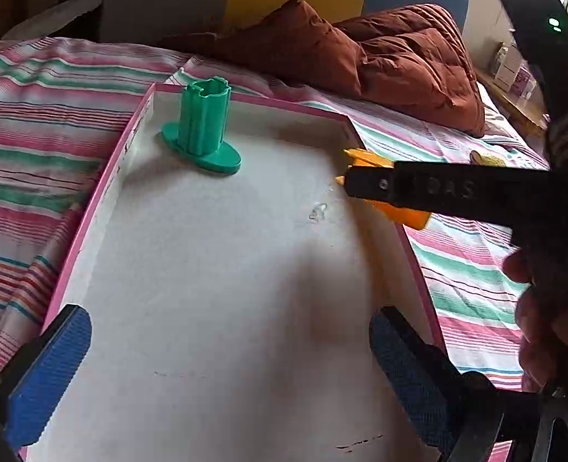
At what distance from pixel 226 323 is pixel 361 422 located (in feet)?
0.292

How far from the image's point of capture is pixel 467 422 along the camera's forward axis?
6.0cm

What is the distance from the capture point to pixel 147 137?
0.826ft

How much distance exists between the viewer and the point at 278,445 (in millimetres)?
133

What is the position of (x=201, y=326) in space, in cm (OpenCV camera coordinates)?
(-4.1, 4.9, 16.3)

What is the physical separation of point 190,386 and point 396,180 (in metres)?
0.127

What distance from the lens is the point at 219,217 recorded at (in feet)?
0.710

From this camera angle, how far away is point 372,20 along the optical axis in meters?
0.604

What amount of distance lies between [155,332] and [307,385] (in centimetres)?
8.0

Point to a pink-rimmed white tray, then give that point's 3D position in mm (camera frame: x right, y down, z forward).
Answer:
(100,197), at (-103, -18, 169)

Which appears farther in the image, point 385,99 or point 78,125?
point 385,99

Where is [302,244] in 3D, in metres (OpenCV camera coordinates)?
(0.012, 0.009, 0.221)

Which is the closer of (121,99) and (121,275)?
(121,275)

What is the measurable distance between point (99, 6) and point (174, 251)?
959 millimetres

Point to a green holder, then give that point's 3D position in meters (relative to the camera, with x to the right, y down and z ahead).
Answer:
[202, 131], at (-0.058, -0.072, 0.232)

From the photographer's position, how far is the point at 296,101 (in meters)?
0.372

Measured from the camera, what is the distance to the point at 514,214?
0.290ft

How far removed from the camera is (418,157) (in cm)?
38.0

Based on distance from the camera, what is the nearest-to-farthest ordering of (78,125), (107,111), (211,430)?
(211,430) < (78,125) < (107,111)
